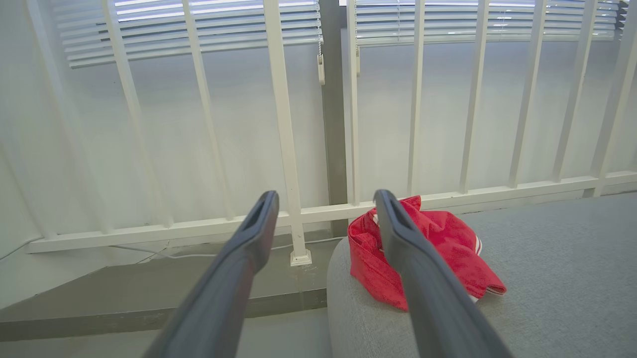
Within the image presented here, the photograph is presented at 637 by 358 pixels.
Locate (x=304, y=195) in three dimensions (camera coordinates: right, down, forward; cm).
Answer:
(-5.4, 7.0, 106.1)

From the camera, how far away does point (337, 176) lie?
96.2 centimetres

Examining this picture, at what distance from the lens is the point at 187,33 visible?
0.62m

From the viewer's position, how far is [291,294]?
71.1 centimetres

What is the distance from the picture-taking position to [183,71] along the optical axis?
849 millimetres

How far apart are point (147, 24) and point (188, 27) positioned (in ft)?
0.42

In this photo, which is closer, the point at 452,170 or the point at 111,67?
the point at 111,67

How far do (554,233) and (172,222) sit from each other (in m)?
0.94

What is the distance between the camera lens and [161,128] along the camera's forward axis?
35.55 inches

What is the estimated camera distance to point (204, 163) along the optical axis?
0.96 metres

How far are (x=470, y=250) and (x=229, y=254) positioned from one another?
0.34 metres

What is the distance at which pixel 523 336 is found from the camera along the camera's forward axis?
25.0cm

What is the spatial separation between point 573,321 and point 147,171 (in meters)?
0.91

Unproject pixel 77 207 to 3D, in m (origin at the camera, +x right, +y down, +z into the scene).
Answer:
(-0.832, 0.098, 0.815)

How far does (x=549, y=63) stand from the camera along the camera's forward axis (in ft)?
2.75

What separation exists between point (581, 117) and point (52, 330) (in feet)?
6.04

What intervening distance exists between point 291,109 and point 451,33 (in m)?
0.57

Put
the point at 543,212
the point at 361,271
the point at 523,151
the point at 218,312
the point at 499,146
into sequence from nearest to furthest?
the point at 218,312, the point at 361,271, the point at 543,212, the point at 523,151, the point at 499,146

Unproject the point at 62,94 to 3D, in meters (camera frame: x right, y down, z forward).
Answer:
(-0.685, -0.230, 0.622)

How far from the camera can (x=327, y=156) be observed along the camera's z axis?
3.080 feet

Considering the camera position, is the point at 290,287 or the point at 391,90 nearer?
the point at 290,287

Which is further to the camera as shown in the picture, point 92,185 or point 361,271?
point 92,185

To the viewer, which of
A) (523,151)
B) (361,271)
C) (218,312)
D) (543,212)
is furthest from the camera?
(523,151)
